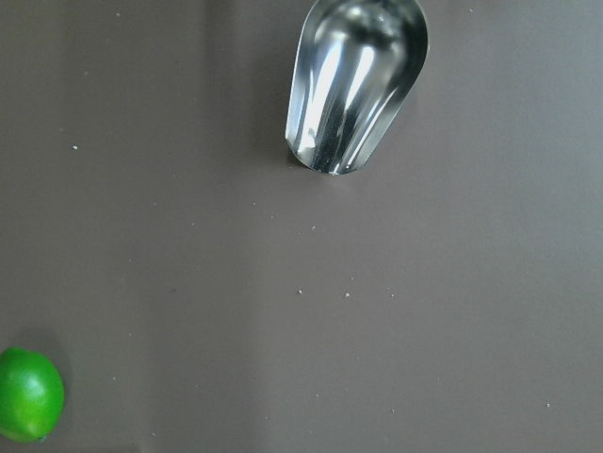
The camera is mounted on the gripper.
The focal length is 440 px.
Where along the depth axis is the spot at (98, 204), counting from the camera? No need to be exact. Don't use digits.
Thirty-seven centimetres
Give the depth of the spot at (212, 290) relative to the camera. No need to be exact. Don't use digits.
Thirty-seven centimetres
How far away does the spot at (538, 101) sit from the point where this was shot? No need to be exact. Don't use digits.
Thirty-seven centimetres
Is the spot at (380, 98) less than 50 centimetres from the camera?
Yes
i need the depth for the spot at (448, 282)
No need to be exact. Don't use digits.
Thirty-six centimetres
